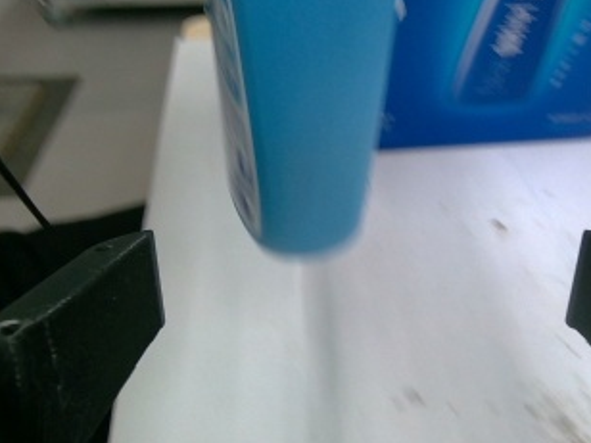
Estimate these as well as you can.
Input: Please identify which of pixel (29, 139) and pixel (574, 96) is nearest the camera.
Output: pixel (574, 96)
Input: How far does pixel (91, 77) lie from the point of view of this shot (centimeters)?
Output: roughly 162.8 cm
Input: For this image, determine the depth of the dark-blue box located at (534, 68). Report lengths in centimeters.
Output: roughly 29.0 cm
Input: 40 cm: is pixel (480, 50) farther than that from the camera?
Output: no
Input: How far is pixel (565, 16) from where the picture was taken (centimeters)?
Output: roughly 25.9 cm
